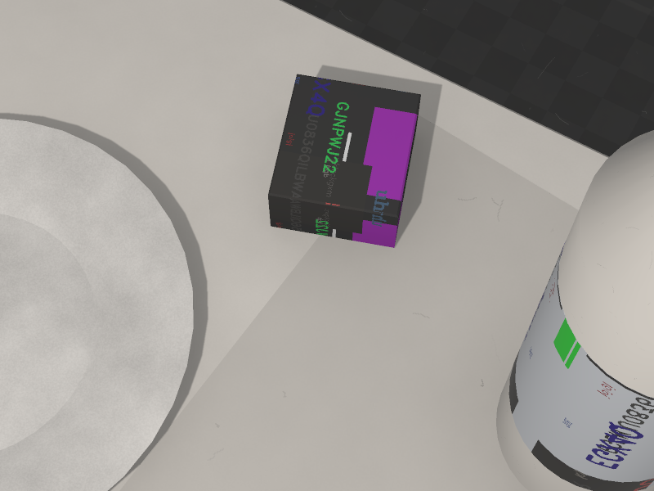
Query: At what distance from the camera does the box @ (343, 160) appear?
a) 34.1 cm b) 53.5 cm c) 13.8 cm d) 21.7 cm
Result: b
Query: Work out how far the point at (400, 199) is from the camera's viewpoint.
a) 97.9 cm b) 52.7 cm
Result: b
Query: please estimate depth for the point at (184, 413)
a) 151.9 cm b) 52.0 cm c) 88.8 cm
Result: b
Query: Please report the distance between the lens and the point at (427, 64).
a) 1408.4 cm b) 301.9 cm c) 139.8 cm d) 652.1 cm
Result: c
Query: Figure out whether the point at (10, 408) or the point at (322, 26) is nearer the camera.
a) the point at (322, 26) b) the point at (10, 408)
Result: b
